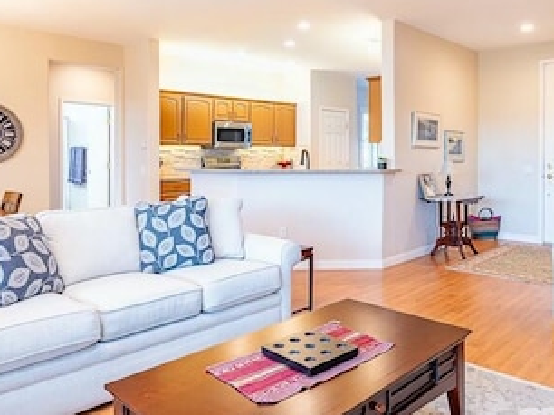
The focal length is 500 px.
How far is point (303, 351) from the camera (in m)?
1.883
